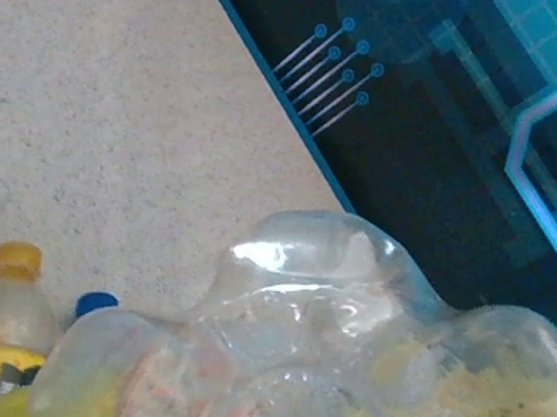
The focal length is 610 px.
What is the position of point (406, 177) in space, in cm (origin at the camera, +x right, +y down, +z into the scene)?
(17.0, -4.2, 80.1)

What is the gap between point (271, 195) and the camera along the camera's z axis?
718mm

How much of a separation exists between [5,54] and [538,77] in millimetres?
556

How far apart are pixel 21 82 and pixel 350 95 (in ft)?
1.403

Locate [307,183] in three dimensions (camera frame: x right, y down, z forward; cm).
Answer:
(3.8, -3.3, 78.5)

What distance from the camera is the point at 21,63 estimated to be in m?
0.555

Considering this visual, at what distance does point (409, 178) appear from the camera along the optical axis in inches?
31.46

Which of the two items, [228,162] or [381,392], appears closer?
[381,392]

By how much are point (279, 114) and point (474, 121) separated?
253 mm

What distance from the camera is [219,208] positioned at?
64.6 centimetres

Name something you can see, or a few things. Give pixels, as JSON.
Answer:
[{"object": "clear bottle", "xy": [306, 389]}]

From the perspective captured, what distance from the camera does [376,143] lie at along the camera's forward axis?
0.814 meters

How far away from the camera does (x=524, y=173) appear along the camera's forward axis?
0.714m

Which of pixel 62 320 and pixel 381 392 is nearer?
pixel 381 392

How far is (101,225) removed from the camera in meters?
0.531

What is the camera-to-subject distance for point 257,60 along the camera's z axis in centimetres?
85.7

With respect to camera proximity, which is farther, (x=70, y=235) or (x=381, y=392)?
(x=70, y=235)

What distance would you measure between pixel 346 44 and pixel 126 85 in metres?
0.314
